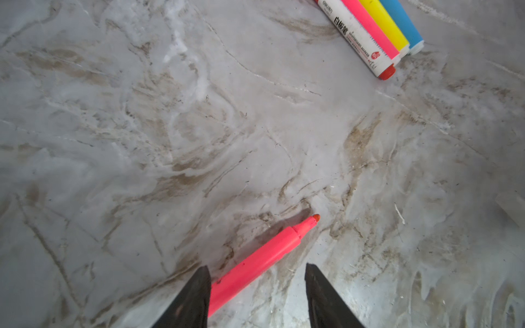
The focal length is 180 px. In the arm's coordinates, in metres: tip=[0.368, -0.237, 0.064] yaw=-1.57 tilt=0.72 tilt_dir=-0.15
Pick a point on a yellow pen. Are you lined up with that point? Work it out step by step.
Yellow pen: at (380, 15)
Going straight down, the gripper lands at: (249, 261)
Error right in the image ~ 0.136 m
Error up in the image ~ 0.226 m
Image right, in the arm's axes = (cos(yaw), sin(yaw)) = (cos(-1.57), sin(-1.57)) = (0.001, -1.000)
Image up, in the arm's axes = (-sin(yaw), cos(yaw)) = (1.000, 0.001)
Move = error right * image right + error up * image up = 0.136 * (0.001, -1.000) + 0.226 * (1.000, 0.001) = (0.226, -0.136) m
New position = tip + move = (0.368, -0.237) + (0.226, -0.136) = (0.594, -0.373) m
Length of the move = sqrt(0.226**2 + (-0.136)**2) = 0.264 m
Lined up (within 0.02 m)? 0.264 >= 0.02, so no
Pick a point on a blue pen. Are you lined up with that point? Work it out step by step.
Blue pen: at (411, 29)
Going straight down, the gripper lands at: (249, 261)
Error right in the image ~ 0.169 m
Error up in the image ~ 0.212 m
Image right, in the arm's axes = (cos(yaw), sin(yaw)) = (cos(-1.57), sin(-1.57)) = (0.001, -1.000)
Image up, in the arm's axes = (-sin(yaw), cos(yaw)) = (1.000, 0.001)
Move = error right * image right + error up * image up = 0.169 * (0.001, -1.000) + 0.212 * (1.000, 0.001) = (0.212, -0.169) m
New position = tip + move = (0.368, -0.237) + (0.212, -0.169) = (0.580, -0.406) m
Length of the move = sqrt(0.212**2 + (-0.169)**2) = 0.271 m
Lined up (within 0.02 m)? 0.271 >= 0.02, so no
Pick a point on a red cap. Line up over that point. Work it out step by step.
Red cap: at (389, 72)
Going straight down, the gripper lands at: (249, 261)
Error right in the image ~ 0.138 m
Error up in the image ~ 0.163 m
Image right, in the arm's axes = (cos(yaw), sin(yaw)) = (cos(-1.57), sin(-1.57)) = (0.001, -1.000)
Image up, in the arm's axes = (-sin(yaw), cos(yaw)) = (1.000, 0.001)
Move = error right * image right + error up * image up = 0.138 * (0.001, -1.000) + 0.163 * (1.000, 0.001) = (0.163, -0.138) m
New position = tip + move = (0.368, -0.237) + (0.163, -0.138) = (0.531, -0.375) m
Length of the move = sqrt(0.163**2 + (-0.138)**2) = 0.214 m
Lined up already (within 0.02 m)? 0.214 >= 0.02, so no
